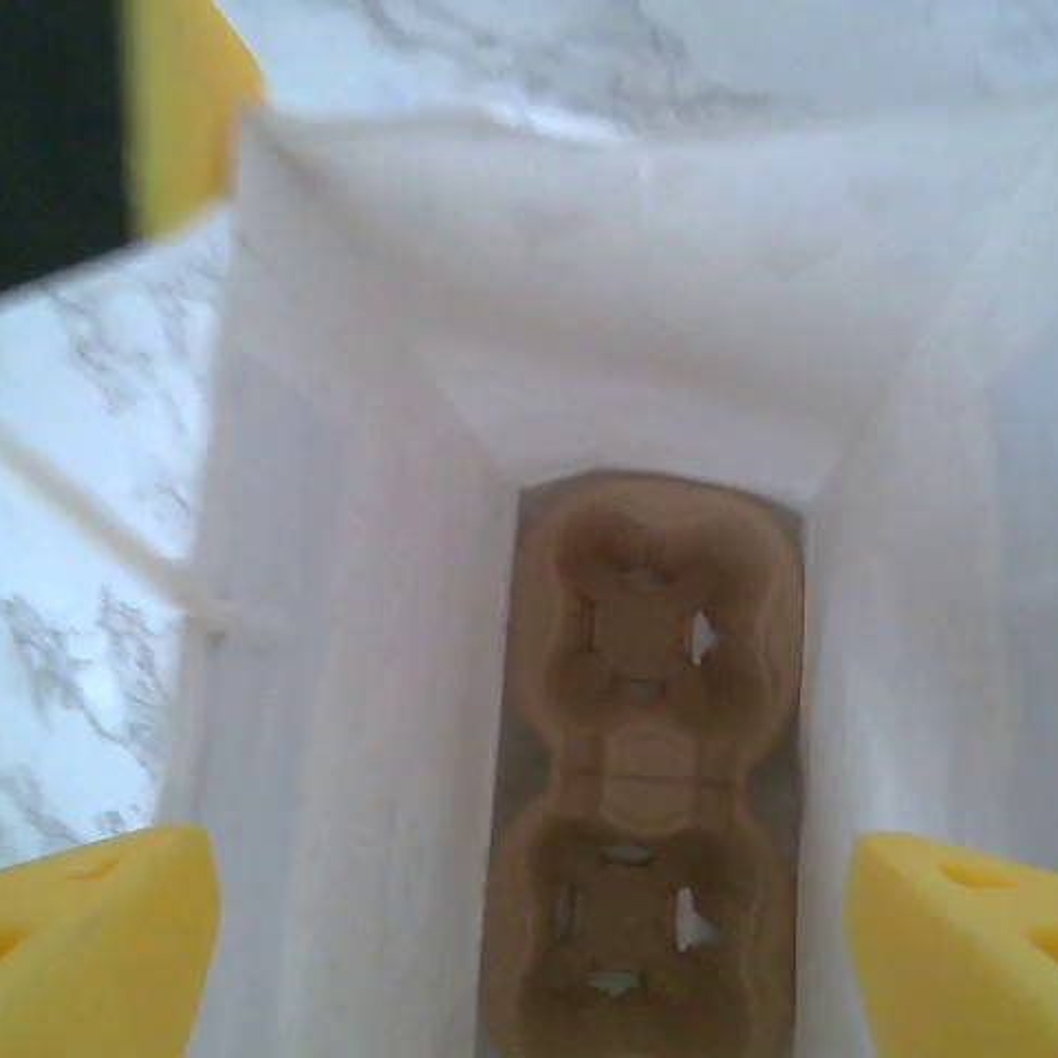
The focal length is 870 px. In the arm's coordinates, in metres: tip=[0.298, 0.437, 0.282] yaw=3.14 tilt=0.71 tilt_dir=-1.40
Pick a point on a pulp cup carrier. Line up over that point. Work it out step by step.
Pulp cup carrier: at (646, 752)
Going straight down, the gripper lands at: (625, 789)
Error right in the picture ≈ 0.008 m
Error up in the picture ≈ 0.012 m
Picture right, in the arm's axes = (cos(yaw), sin(yaw)) = (cos(3.14), sin(3.14)) = (-1.000, 0.002)
Picture up, in the arm's axes = (-sin(yaw), cos(yaw)) = (-0.002, -1.000)
Move = error right · picture right + error up · picture up = 0.008 · (-1.000, 0.002) + 0.012 · (-0.002, -1.000) = (-0.008, -0.012) m
Target = tip + move = (0.298, 0.437) + (-0.008, -0.012) = (0.290, 0.425) m
Distance to move = √((-0.008)² + (-0.012)²) = 0.014 m
Lined up already (within 0.02 m)? 0.014 < 0.02, so yes
